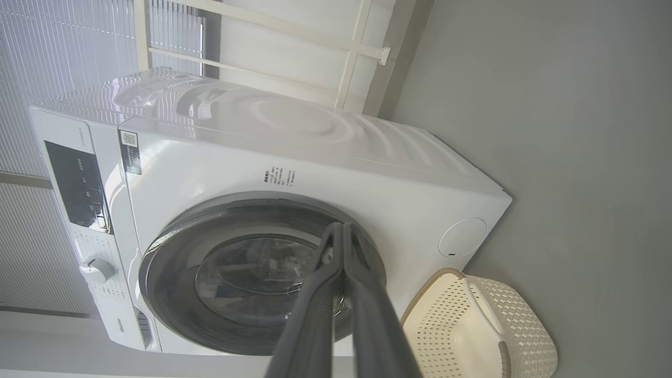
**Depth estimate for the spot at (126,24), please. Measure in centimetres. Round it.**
101 centimetres from the camera.

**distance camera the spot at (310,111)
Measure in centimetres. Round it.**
The camera is 69 centimetres from the spot at (310,111).

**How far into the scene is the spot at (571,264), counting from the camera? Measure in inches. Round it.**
Estimated at 16 inches.

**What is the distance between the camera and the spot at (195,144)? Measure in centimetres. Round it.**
The spot at (195,144) sits about 36 centimetres away.

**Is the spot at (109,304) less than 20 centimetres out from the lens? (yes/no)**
No.

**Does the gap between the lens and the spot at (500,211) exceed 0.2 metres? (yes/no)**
Yes.

